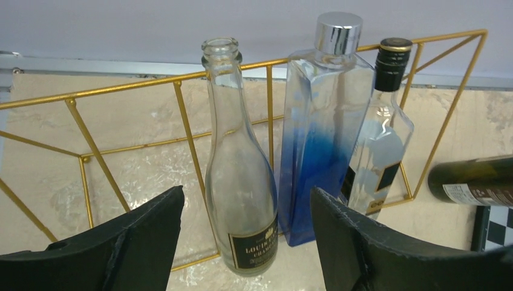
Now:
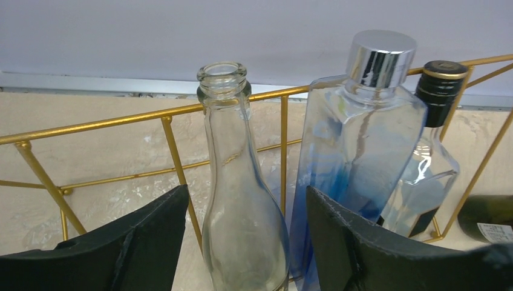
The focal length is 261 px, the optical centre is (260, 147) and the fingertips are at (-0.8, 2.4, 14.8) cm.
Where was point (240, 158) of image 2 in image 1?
[236, 121]
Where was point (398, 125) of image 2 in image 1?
[354, 85]
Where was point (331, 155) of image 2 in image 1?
[306, 112]
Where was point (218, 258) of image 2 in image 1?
[219, 210]
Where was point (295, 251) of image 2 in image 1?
[283, 207]
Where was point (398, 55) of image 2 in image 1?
[349, 29]
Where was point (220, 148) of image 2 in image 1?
[220, 110]
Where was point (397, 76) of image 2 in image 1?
[350, 45]
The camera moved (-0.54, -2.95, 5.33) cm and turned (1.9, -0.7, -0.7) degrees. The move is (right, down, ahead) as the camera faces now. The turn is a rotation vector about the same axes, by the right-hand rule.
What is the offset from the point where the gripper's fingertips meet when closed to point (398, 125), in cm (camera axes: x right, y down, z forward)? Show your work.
In image 1: (354, 85)
Lens distortion: small
Corrected for the turn = (354, 85) rotated by (-1.9, 0.7, 0.7) degrees = (358, 95)
Parallax in x = 358 - 398 = -40 px
Pixels from centre = 358 - 260 = 98 px
Depth = (focal length * move right - pixels from centre * move ahead) / parallax = (261 * (-0.54) - 98 * 5.33) / (-40) = (-140.94 - 522.34) / (-40) = -663.28 / (-40) = 16.6 cm
Right of the camera = (x - centre x) * depth / focal length = (398 - 260) * 16.6 / 261 = 8.8 cm
Down from the camera = (y - centre y) * depth / focal length = (125 - 147) * 16.6 / 261 = -1.4 cm
Offset = (right, down, depth) - fingertips = (8.8, -1.4, 16.6) - (-0.8, 2.4, 14.8) = (9.6, -3.8, 1.8) cm
Would the fingertips close on that exact spot? no
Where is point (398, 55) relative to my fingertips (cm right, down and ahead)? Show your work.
In image 1: (349, 29)
Lens distortion: small
Corrected for the turn = (349, 29) rotated by (-1.9, 0.7, 0.7) degrees = (353, 40)
Parallax in x = 353 - 398 = -45 px
Pixels from centre = 353 - 260 = 93 px
Depth = (focal length * move right - pixels from centre * move ahead) / parallax = (261 * (-0.54) - 93 * 5.33) / (-45) = (-140.94 - 495.69) / (-45) = -636.63 / (-45) = 14.1 cm
Right of the camera = (x - centre x) * depth / focal length = (398 - 260) * 14.1 / 261 = 7.5 cm
Down from the camera = (y - centre y) * depth / focal length = (55 - 147) * 14.1 / 261 = -5.0 cm
Offset = (right, down, depth) - fingertips = (7.5, -5.0, 14.1) - (-0.8, 2.4, 14.8) = (8.3, -7.4, -0.7) cm
Would the fingertips close on that exact spot? no
